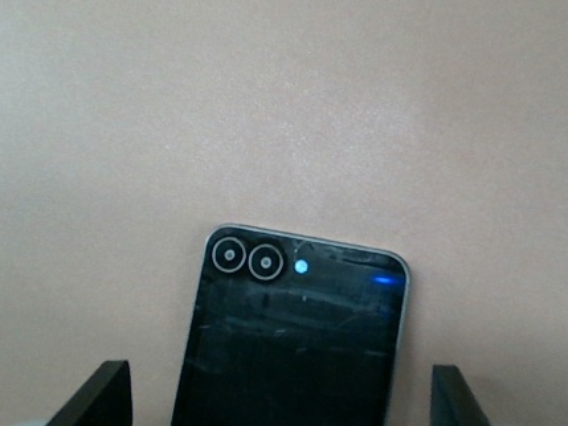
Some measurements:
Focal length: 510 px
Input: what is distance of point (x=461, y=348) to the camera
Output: about 17.5 cm
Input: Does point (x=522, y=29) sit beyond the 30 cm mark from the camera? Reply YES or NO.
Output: NO
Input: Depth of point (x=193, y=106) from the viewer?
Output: about 20.5 cm
